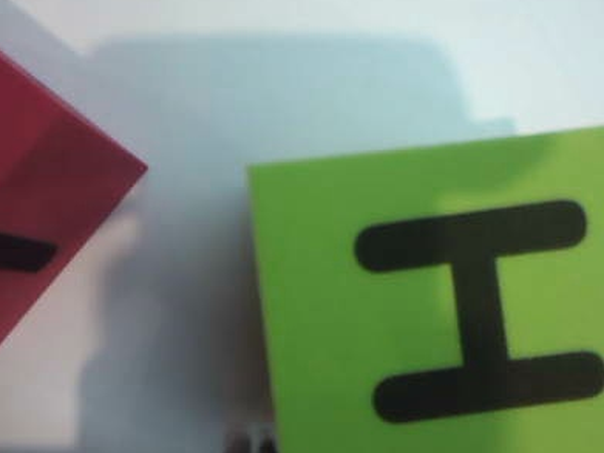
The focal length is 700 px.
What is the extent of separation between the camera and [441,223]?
96mm

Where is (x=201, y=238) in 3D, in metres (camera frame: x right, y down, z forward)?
(-0.021, 0.003, 0.148)

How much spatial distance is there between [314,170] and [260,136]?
55 millimetres

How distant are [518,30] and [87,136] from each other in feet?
0.309

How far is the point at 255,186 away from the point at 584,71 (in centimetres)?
9.1

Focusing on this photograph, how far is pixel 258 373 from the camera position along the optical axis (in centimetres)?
14.5

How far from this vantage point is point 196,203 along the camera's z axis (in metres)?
0.148

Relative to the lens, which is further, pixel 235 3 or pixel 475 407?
pixel 235 3

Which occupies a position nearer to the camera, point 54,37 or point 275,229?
point 275,229

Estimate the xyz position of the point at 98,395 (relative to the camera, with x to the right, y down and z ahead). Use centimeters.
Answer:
(-4.1, 3.4, 14.5)

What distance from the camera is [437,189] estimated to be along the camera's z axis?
0.096 metres

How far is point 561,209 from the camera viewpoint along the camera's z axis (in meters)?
0.096

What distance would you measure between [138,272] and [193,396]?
2.8 cm

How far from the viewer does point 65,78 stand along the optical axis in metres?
0.151

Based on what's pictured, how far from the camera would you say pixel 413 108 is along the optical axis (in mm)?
149

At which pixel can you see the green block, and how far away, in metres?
(464, 326), 0.095 metres

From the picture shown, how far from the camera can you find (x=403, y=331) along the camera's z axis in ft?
0.313
